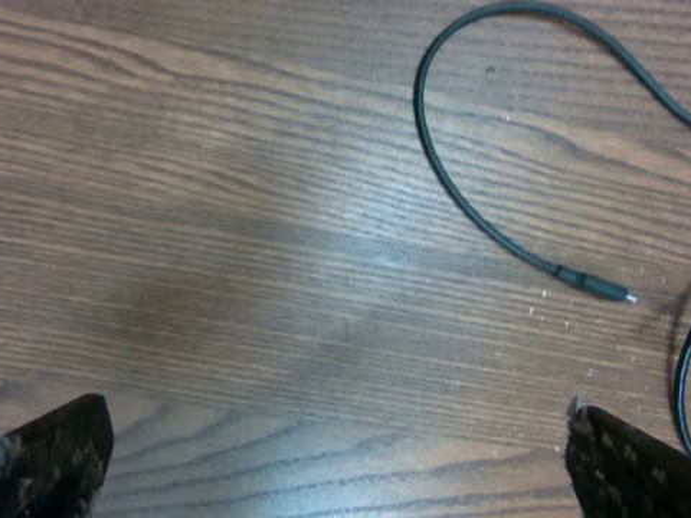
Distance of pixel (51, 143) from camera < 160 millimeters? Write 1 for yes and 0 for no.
0
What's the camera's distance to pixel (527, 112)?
About 226 millimeters from the camera.
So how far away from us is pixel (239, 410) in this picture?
Approximately 220 millimeters.
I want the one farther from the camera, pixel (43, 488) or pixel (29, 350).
I'd go with pixel (29, 350).
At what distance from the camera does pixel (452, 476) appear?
I'd say 231 millimeters.
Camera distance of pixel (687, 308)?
About 239 millimeters from the camera.
